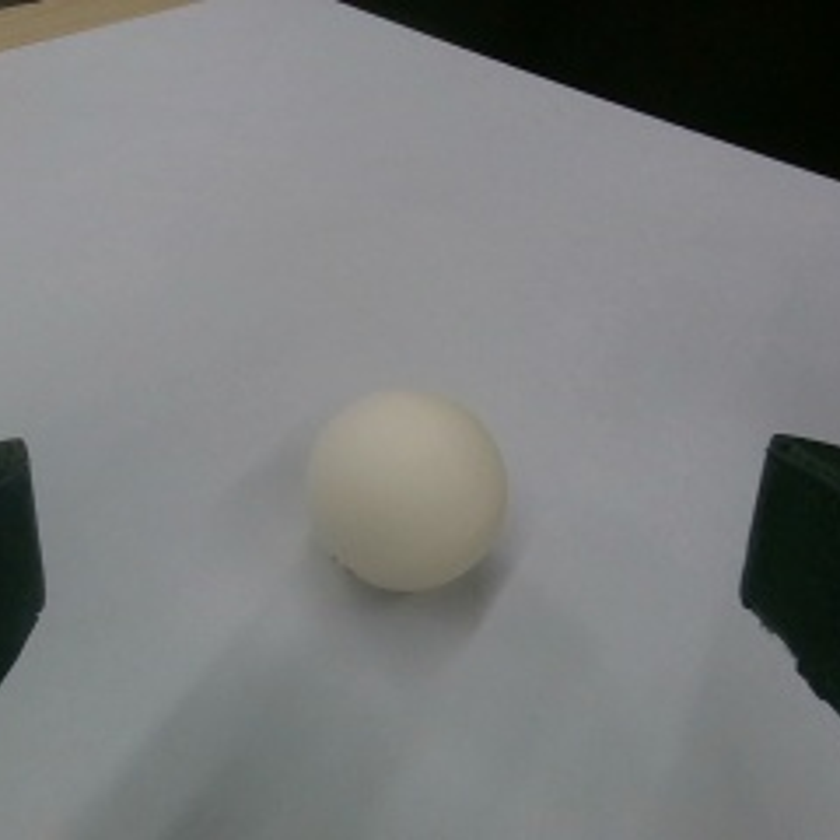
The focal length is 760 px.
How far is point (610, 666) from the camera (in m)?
0.15
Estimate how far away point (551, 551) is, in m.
0.17
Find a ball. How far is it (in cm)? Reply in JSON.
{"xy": [407, 488], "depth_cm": 13.6}
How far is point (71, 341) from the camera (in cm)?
20.5
